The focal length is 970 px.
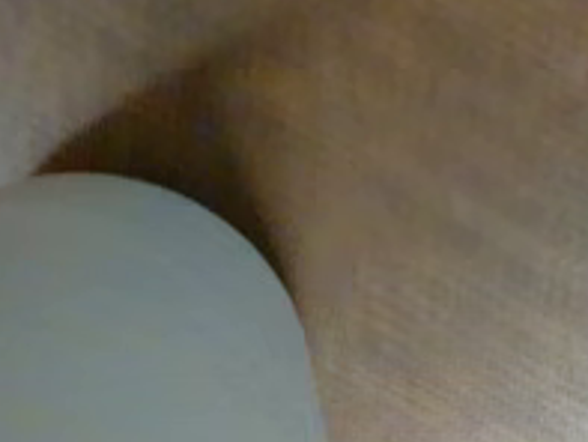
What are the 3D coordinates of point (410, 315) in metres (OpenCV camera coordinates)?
(0.016, 0.013, 0.135)

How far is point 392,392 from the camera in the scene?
140mm

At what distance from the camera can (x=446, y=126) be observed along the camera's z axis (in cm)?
12.6

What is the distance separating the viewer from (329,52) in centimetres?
12.5

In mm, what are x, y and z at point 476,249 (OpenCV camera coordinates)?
(25, 4, 130)

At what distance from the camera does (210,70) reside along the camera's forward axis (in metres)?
0.129

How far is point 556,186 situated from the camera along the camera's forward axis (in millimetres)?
125

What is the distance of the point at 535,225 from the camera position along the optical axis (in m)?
0.128

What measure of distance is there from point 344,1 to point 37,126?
0.046 meters

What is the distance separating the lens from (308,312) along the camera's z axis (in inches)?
5.43

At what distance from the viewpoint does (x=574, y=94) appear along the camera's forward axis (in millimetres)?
121

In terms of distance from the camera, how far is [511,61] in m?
0.121

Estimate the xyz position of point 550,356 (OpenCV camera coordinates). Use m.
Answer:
(0.036, 0.019, 0.134)
